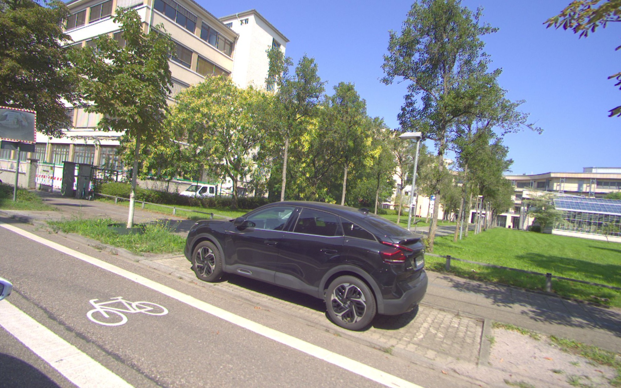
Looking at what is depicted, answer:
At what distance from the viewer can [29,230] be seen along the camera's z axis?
7.91 meters

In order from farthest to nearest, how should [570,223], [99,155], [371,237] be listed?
[570,223], [99,155], [371,237]

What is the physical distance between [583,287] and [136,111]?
11.3 metres

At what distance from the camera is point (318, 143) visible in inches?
765

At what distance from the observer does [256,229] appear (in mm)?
5034

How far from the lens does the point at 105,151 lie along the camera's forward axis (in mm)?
34125

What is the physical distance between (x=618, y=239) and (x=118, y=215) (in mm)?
59760

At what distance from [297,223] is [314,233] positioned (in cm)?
29

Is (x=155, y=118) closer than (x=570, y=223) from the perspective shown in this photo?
Yes

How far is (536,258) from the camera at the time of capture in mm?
12806

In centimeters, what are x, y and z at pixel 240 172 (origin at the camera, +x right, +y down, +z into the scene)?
(-427, -173, 1914)

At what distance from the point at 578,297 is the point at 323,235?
6306mm

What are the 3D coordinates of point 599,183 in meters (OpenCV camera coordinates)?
(71.16, -4.60, 78.85)

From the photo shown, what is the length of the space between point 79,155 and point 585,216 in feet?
233

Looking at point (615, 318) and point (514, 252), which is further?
point (514, 252)

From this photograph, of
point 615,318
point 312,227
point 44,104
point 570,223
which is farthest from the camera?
point 570,223

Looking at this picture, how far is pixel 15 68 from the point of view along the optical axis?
1287cm

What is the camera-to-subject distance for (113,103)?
8033mm

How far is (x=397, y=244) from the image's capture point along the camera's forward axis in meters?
4.03

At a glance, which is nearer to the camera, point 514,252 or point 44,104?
point 514,252

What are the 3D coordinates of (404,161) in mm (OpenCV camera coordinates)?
(8496, -3679, 29342)

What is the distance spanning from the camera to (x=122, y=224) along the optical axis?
9749 mm

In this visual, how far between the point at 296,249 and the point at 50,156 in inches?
1928
